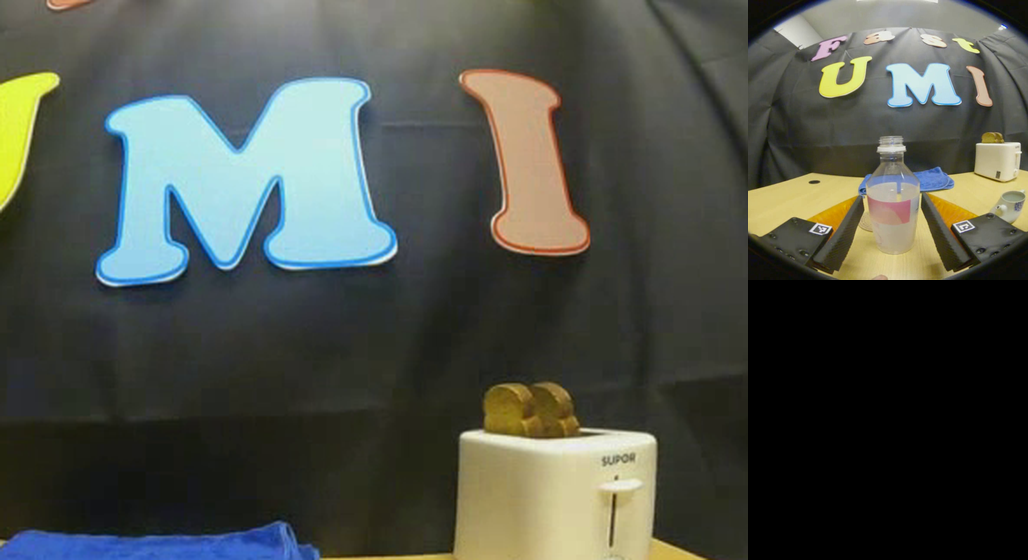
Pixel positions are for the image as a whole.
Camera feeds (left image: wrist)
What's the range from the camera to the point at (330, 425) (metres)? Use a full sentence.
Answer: The range from the camera to the point at (330, 425) is 0.594 metres.
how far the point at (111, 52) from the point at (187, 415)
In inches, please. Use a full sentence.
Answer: The distance from the point at (111, 52) to the point at (187, 415) is 24.1 inches.
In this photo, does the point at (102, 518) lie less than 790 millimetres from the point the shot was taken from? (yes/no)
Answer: yes
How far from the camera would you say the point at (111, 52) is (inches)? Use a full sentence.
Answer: From the viewpoint of this photo, the point at (111, 52) is 27.7 inches away.
